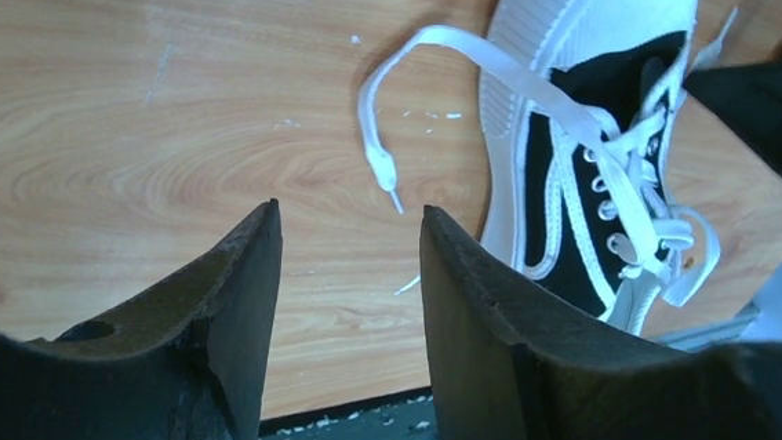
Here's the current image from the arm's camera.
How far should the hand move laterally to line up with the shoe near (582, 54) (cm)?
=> 8.4 right
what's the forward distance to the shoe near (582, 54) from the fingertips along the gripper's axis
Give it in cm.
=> 8.3
